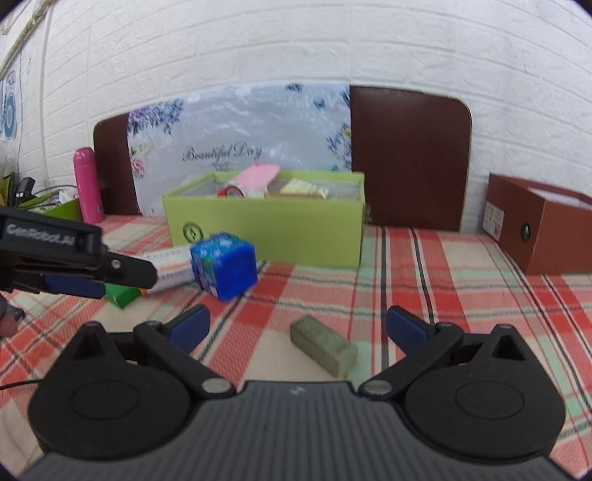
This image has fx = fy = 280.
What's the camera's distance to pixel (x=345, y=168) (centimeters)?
44.8 centimeters
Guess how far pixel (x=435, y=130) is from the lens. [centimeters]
38.8 centimeters
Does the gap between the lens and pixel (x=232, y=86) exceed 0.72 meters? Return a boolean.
False
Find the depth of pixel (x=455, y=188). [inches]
16.3 inches
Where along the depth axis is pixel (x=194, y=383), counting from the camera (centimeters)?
5.6 centimeters
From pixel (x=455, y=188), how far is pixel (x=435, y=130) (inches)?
4.1 inches
